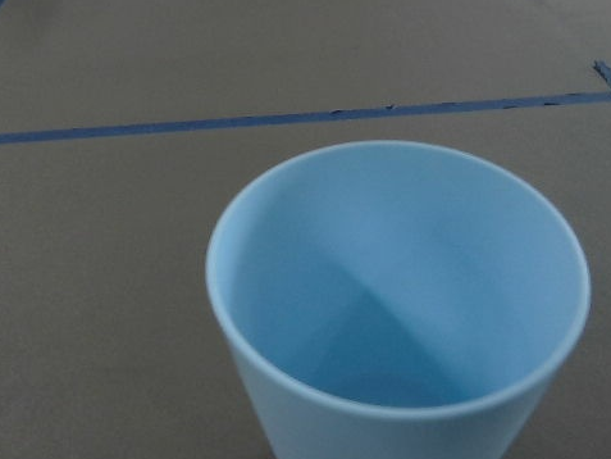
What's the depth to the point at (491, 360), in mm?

The distance from the camera to the point at (491, 360) is 156 mm.

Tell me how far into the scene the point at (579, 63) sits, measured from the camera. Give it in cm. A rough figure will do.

The point at (579, 63) appears at a camera distance of 36 cm.

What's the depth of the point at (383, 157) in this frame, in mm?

From where the picture was taken, the point at (383, 157) is about 149 mm away.

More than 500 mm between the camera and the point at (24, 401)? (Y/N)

N

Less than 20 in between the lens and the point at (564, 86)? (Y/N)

Y

